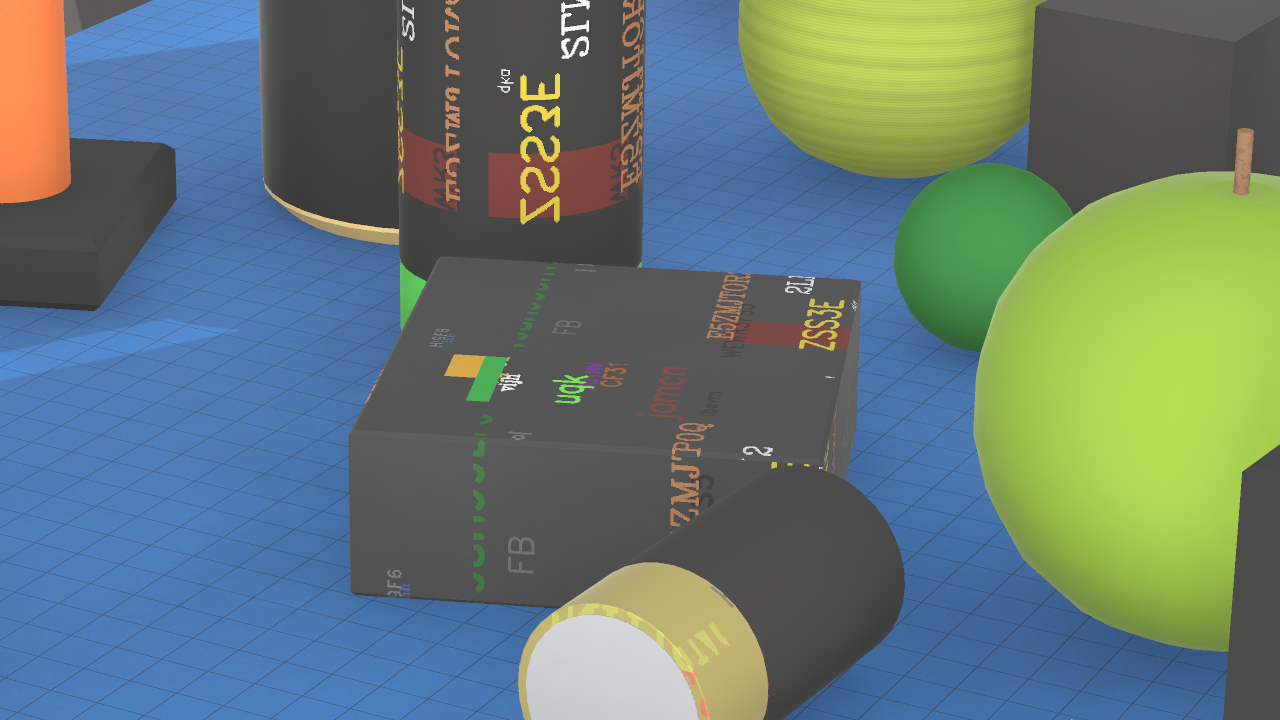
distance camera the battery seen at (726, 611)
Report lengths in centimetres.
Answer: 57.0
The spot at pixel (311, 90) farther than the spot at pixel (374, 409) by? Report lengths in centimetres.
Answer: 15.1
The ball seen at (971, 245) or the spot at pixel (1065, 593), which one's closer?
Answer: spot at pixel (1065, 593)
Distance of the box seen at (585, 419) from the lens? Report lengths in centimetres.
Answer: 63.6
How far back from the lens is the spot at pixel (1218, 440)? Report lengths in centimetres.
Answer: 58.5
